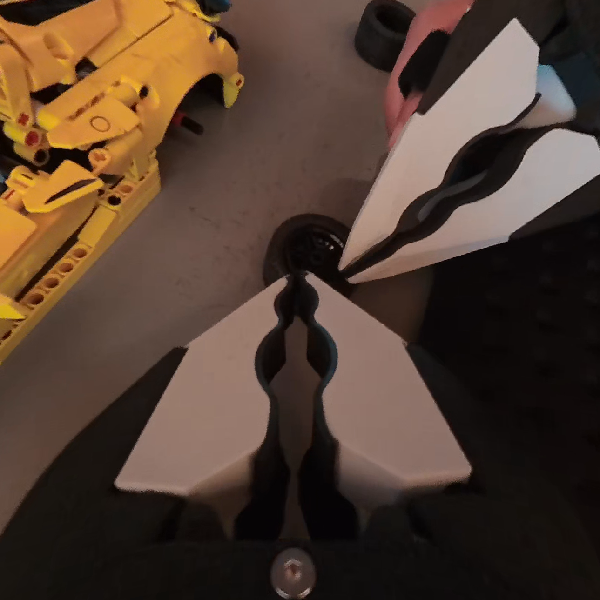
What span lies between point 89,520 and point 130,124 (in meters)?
0.131

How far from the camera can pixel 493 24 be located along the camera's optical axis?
0.127 meters

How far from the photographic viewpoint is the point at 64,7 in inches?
5.42

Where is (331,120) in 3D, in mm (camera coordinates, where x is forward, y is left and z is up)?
(234, -20, 110)

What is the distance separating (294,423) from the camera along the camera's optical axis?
6.02 inches

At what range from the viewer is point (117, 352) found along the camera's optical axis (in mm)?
148

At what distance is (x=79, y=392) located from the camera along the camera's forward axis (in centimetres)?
13.9

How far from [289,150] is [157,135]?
8.0 cm

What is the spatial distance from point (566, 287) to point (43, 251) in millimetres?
228

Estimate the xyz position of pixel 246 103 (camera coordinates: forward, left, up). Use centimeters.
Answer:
(22.3, 3.1, 11.4)

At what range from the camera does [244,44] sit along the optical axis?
0.243m

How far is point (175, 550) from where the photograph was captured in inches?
2.00

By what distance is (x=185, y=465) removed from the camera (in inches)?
2.62

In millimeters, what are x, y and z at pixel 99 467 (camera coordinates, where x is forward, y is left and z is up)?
(66, 36, -30)

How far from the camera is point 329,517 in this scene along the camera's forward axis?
0.140 metres

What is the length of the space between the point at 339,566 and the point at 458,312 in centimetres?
14.6
